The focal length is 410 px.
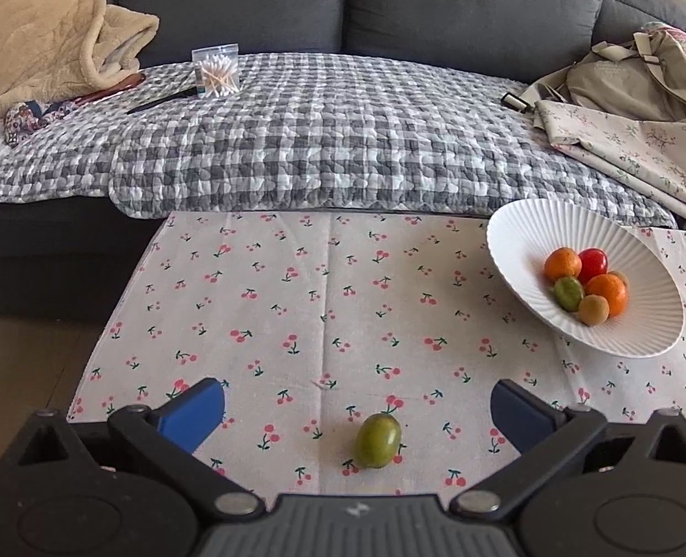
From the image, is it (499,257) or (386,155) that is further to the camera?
(386,155)

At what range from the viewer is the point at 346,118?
47.5 cm

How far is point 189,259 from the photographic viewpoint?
0.384 metres

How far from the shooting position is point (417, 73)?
2.371 feet

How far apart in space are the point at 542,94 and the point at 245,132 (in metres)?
0.600

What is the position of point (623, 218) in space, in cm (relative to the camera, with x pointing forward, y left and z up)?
(43.1, -35.5, 7.8)

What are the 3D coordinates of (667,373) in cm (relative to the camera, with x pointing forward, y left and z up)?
(28.6, -30.0, -8.7)

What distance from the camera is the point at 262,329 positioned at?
0.324 m

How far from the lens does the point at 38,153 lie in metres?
0.480

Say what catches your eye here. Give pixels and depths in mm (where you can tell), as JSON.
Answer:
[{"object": "checked quilt", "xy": [307, 147], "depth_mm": 446}, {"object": "beige blanket", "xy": [4, 36]}, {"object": "canvas bag", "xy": [633, 80], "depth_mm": 598}, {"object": "white ribbed bowl", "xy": [523, 240], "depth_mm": 377}, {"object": "loose green fruit", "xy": [378, 440], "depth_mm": 235}, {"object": "cotton-swab box", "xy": [216, 72], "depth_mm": 544}]

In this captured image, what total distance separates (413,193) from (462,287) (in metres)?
0.128

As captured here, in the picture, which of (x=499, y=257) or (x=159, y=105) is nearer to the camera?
(x=499, y=257)

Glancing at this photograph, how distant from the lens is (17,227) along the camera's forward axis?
47.2 cm

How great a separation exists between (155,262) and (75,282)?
0.277 meters

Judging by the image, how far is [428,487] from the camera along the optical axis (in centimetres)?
23.2

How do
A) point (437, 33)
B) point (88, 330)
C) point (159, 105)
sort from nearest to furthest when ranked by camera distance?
point (159, 105) < point (88, 330) < point (437, 33)

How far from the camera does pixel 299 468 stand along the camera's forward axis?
0.788 ft

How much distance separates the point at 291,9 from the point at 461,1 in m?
0.370
